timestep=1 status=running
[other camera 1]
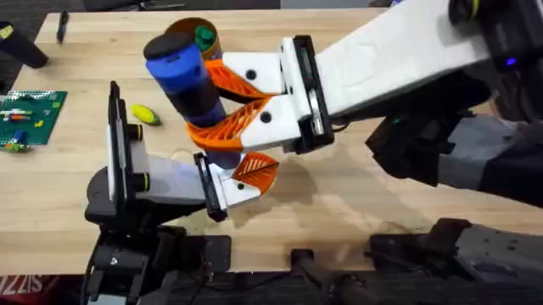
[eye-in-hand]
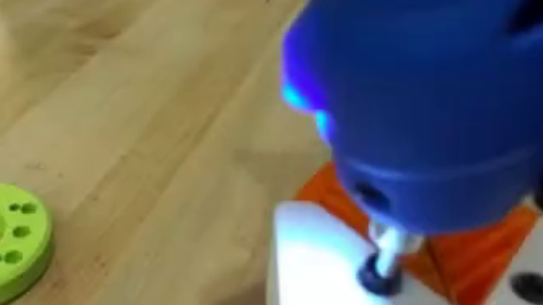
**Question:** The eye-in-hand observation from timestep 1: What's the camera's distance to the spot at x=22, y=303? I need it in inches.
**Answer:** Looks like 12.9 inches.

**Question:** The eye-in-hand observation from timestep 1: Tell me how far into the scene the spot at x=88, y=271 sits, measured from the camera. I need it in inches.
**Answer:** 13.8 inches.

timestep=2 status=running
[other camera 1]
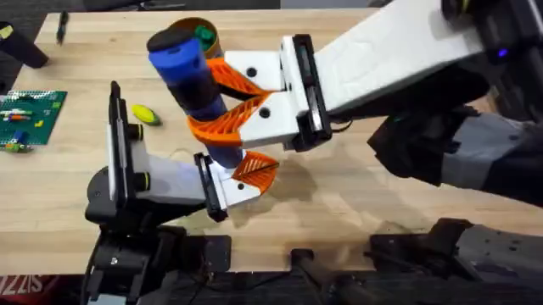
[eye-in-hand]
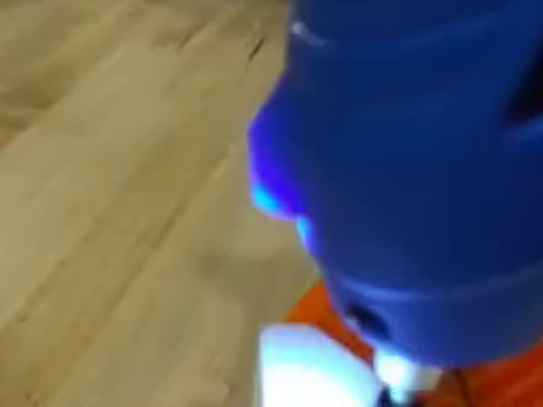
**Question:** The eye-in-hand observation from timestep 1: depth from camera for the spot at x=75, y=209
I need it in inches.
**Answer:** Estimated at 15.2 inches.

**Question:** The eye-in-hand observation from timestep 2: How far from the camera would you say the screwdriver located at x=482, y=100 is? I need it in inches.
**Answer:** Its depth is about 4.3 inches.

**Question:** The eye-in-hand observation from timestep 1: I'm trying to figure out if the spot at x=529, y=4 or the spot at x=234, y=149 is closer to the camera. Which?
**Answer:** The spot at x=529, y=4 is closest.

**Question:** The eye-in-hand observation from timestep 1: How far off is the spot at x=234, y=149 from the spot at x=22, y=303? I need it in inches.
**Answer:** Just about 7.4 inches.

